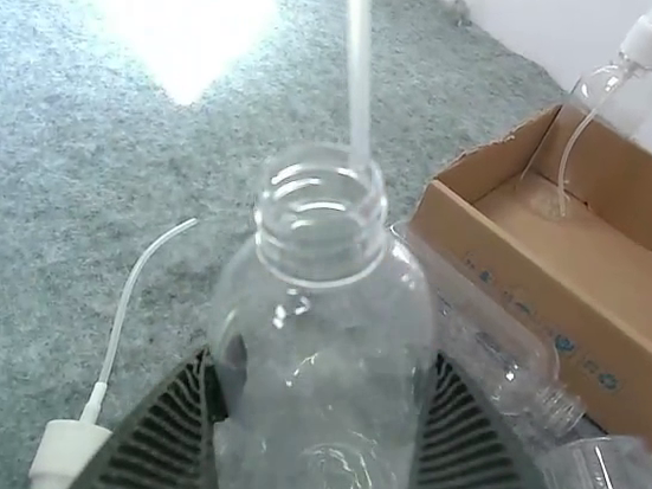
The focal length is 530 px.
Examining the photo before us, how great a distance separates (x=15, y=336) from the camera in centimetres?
22.5

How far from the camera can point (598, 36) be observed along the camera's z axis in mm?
491

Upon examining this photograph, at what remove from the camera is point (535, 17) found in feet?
1.768

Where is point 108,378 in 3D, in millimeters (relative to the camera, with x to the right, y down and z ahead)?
(-88, 54, 219)

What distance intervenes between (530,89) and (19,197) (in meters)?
0.418

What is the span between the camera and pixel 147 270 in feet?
0.845

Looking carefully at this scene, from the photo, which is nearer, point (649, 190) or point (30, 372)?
point (30, 372)

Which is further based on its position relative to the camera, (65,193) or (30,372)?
(65,193)

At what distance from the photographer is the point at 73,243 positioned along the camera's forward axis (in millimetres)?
261

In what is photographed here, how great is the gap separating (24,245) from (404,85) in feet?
1.014

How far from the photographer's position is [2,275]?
24.2cm

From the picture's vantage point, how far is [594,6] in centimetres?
48.4

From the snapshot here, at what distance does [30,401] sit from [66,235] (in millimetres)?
86

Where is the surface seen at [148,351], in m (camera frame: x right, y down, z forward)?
(-0.076, 0.045, 0.231)

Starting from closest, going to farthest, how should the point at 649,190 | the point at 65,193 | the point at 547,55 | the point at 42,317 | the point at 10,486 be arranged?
the point at 10,486 → the point at 42,317 → the point at 65,193 → the point at 649,190 → the point at 547,55

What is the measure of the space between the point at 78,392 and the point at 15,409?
22 millimetres

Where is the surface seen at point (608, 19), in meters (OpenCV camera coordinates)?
(0.257, -0.205, 0.478)

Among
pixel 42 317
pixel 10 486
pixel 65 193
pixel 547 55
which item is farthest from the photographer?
pixel 547 55

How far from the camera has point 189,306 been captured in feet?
0.820

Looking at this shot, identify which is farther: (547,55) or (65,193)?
(547,55)

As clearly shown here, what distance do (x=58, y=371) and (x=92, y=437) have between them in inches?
1.98

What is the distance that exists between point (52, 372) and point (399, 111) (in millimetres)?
302

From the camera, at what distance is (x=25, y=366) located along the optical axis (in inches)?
8.57
